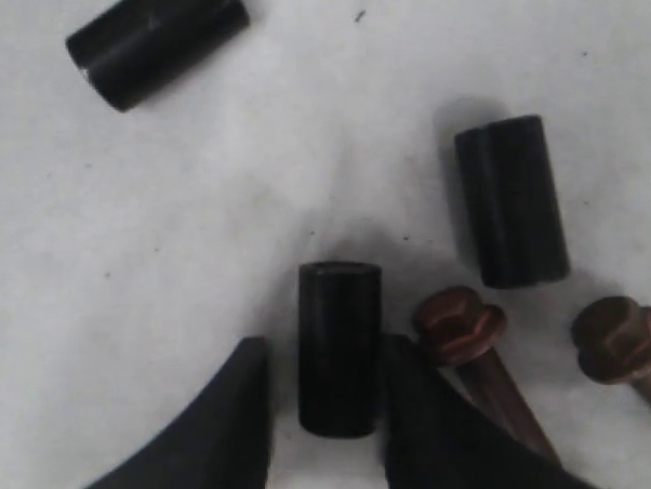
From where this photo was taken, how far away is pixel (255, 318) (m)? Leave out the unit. 0.13
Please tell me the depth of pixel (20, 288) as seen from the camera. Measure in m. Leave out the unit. 0.13
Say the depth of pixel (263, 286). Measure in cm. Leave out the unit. 13
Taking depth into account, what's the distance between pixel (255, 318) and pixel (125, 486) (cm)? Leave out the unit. 6
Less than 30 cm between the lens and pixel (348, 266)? yes
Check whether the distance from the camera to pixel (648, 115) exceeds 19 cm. no
